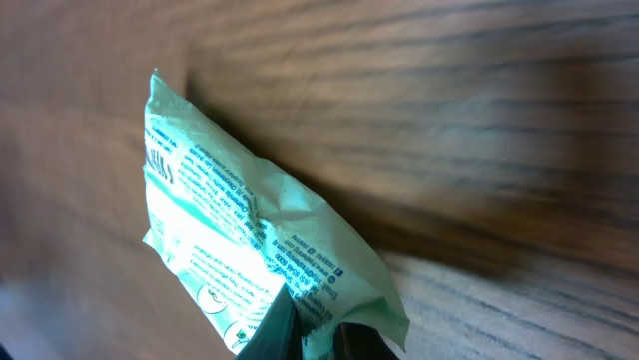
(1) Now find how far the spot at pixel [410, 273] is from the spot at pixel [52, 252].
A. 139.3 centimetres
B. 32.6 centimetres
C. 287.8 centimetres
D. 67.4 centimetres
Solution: B. 32.6 centimetres
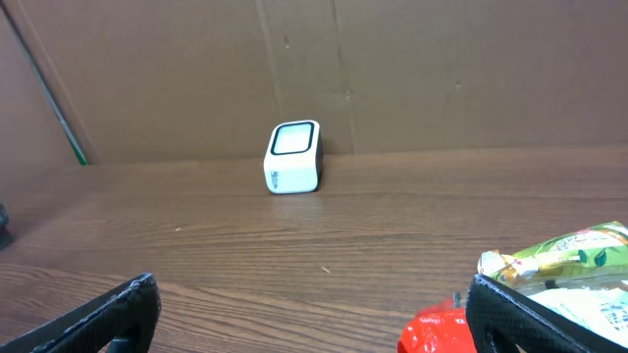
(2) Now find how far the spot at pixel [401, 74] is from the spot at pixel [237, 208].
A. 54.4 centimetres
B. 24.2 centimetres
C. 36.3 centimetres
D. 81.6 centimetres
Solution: C. 36.3 centimetres
